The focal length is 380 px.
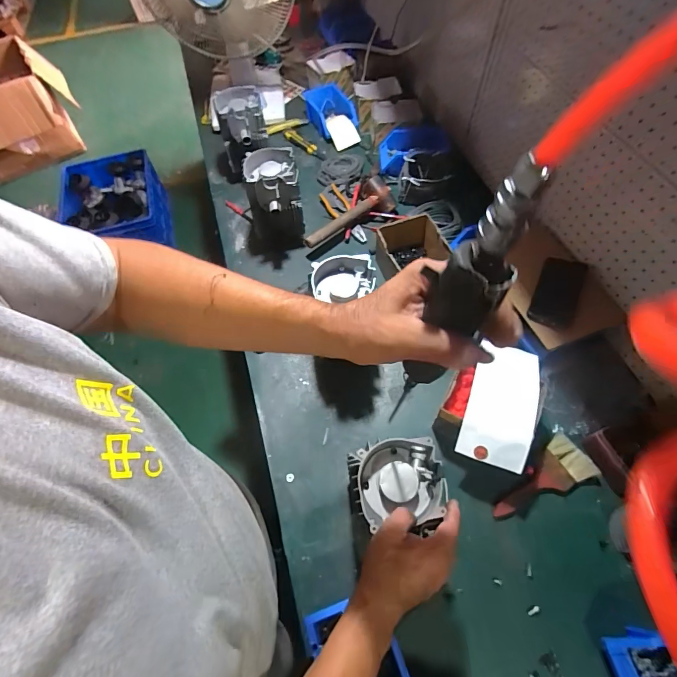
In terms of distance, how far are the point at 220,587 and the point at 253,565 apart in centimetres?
6.1

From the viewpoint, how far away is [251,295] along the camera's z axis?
1.075 ft

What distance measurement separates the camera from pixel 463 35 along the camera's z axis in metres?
0.908

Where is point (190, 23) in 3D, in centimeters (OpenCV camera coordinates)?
(-41.3, -87.7, 104.4)

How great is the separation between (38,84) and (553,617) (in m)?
2.991

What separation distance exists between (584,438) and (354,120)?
1.081 meters

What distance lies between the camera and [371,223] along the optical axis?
3.273 feet

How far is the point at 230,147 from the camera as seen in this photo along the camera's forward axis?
1.003m

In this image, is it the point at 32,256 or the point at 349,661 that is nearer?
the point at 32,256

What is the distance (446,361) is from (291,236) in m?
0.788

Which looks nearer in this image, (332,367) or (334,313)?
(334,313)

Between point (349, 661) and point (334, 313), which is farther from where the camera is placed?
point (349, 661)

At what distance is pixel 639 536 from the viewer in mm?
142

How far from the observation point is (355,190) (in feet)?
3.390

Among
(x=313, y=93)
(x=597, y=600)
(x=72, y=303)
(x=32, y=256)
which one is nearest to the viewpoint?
(x=32, y=256)

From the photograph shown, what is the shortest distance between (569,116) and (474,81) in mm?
1077

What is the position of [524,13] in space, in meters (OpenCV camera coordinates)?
(0.381, -0.667, 0.771)

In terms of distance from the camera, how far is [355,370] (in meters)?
0.783

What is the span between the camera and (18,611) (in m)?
0.142

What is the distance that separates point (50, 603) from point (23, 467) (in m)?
0.058

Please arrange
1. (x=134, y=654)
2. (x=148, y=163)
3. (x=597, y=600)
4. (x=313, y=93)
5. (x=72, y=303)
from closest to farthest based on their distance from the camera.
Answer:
(x=134, y=654) < (x=72, y=303) < (x=597, y=600) < (x=313, y=93) < (x=148, y=163)

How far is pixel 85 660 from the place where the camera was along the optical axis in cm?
15.4

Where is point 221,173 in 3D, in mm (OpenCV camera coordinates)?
(-354, -499, 1134)
